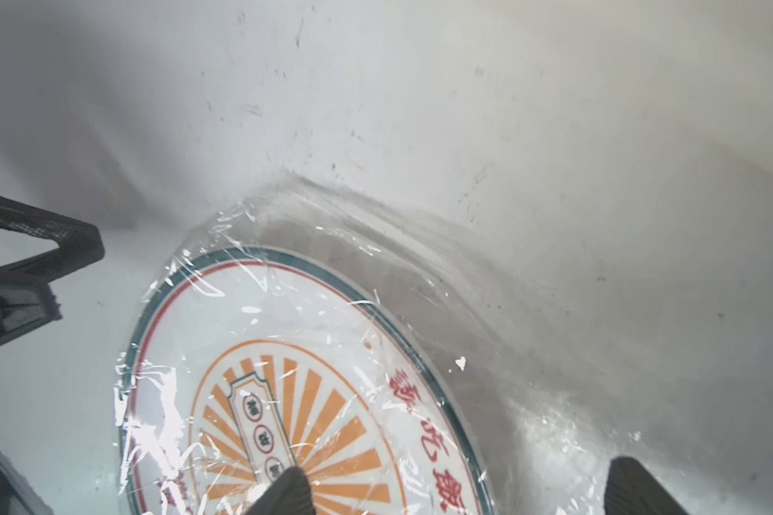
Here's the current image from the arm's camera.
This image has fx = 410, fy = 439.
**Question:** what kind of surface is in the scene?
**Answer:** A plain whitish-grey surface with small scuffs and dark marks.

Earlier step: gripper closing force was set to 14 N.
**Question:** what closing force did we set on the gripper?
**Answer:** 14 N

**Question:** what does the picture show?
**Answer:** A wrist or gripper camera view of a round white item with a green rim, an orange sunburst design and red Chinese characters, wrapped in shiny clear plastic, with dark gripper parts at the edges.

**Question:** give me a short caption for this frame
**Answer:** Round printed item in clear plastic

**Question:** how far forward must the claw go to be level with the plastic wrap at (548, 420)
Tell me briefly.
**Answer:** About 2.7 cm, forward only.

